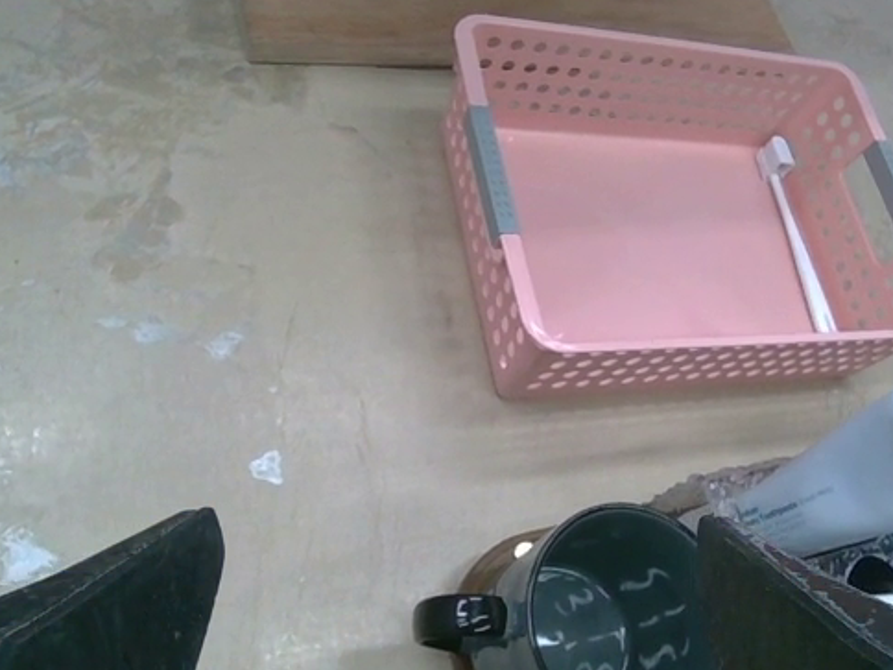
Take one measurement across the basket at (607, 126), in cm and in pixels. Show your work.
Real size ~ 21.6 cm
Opposite edges: (690, 43), (713, 385)
Size in pixels = sqrt((713 - 690)**2 + (385 - 43)**2) = 343 px
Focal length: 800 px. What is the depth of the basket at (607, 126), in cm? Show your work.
Distance from the camera = focal length * real size / size in pixels = 800 * 21.6 / 343 = 50.4 cm
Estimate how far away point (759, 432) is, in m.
0.503
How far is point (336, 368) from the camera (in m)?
0.426
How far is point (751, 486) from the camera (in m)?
0.337
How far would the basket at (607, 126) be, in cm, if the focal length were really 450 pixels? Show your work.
Distance from the camera = focal length * real size / size in pixels = 450 * 21.6 / 343 = 28.3 cm
